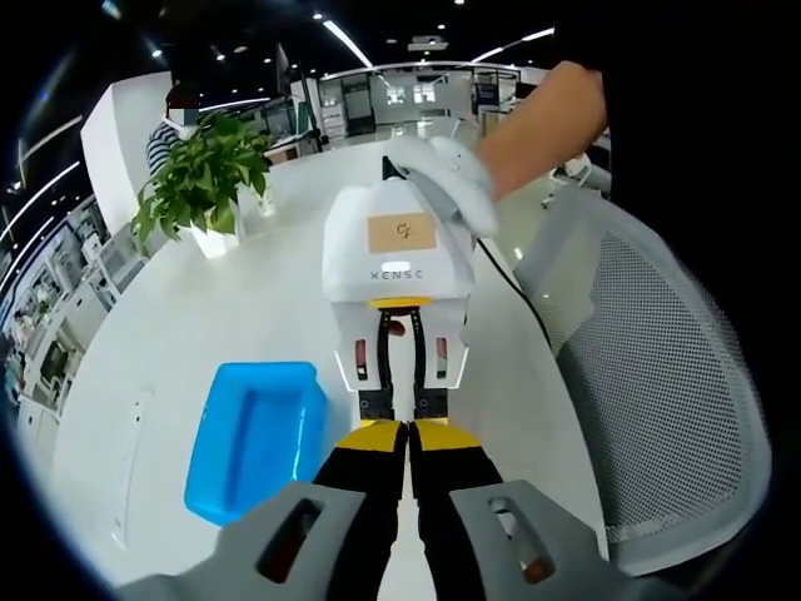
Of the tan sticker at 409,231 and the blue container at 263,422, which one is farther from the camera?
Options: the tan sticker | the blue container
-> the blue container
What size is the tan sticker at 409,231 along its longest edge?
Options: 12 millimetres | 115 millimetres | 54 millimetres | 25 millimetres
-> 25 millimetres
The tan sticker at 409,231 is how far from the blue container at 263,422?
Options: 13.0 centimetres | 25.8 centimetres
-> 25.8 centimetres
